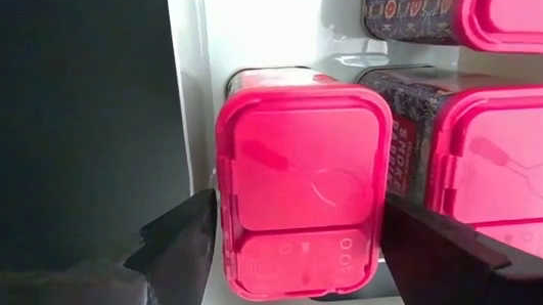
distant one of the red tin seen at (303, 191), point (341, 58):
point (341, 58)
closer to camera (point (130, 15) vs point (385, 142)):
point (385, 142)
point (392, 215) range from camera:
9.3 centimeters
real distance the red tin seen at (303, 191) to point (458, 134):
4.4 centimeters
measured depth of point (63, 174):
16.6 centimeters
